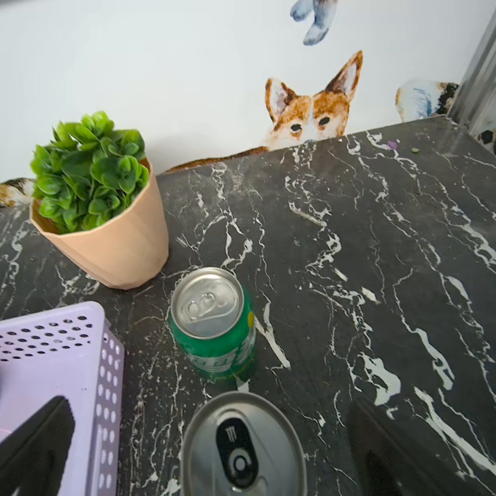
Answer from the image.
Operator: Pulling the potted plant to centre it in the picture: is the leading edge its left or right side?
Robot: right
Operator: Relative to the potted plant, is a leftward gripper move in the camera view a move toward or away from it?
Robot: toward
